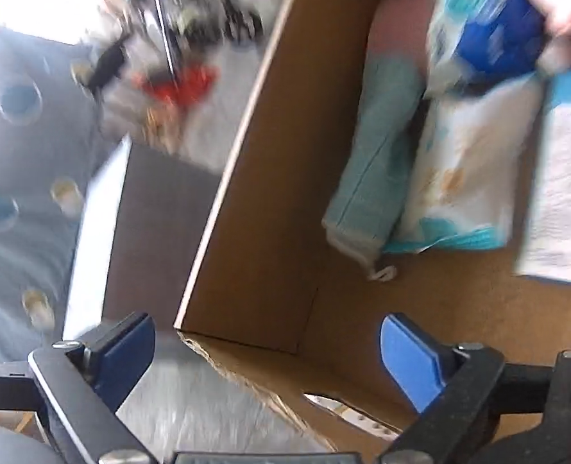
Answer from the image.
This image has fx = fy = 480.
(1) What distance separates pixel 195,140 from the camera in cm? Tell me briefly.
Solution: Close to 203.4 centimetres.
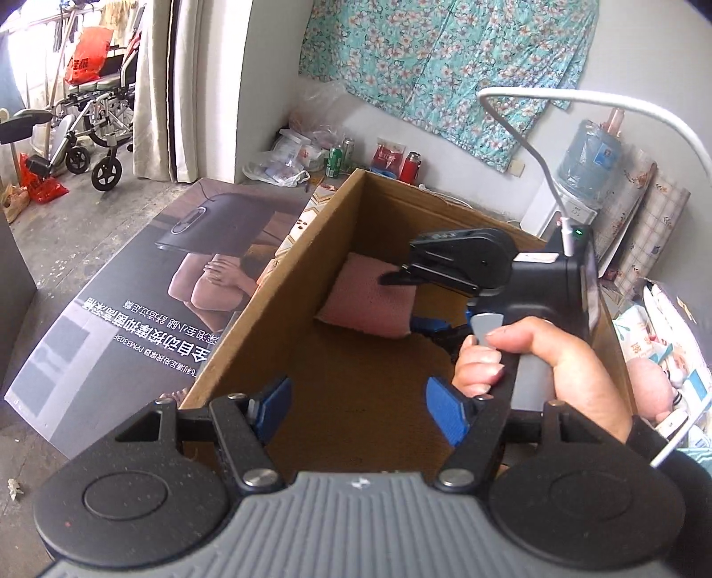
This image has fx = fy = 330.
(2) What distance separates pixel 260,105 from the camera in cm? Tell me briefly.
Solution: Close to 130.3 centimetres.
